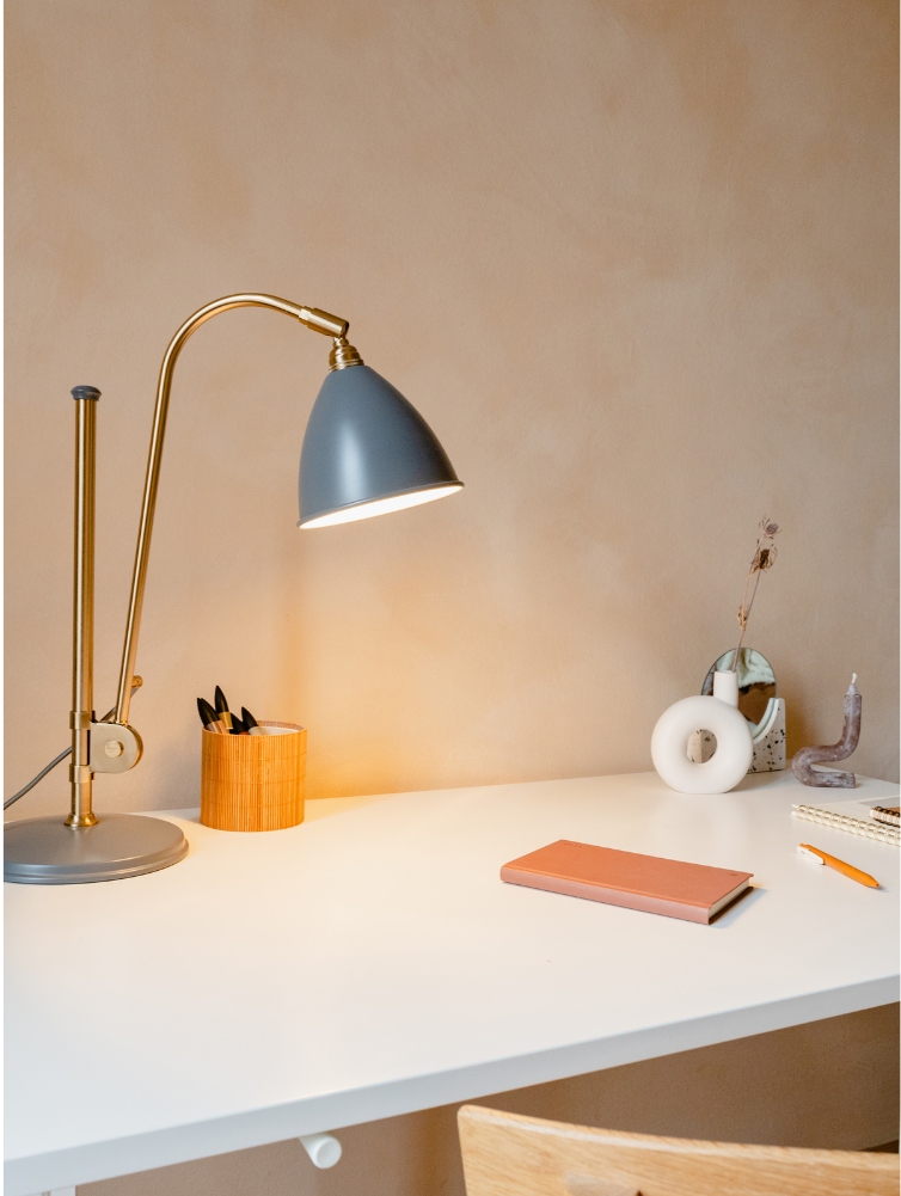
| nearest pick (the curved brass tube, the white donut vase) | The curved brass tube. |
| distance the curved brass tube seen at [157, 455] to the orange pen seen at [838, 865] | 74 centimetres. |
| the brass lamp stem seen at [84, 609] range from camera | 129 centimetres. |
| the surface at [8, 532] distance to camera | 140 centimetres. |
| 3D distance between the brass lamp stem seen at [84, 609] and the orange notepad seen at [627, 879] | 55 centimetres. |
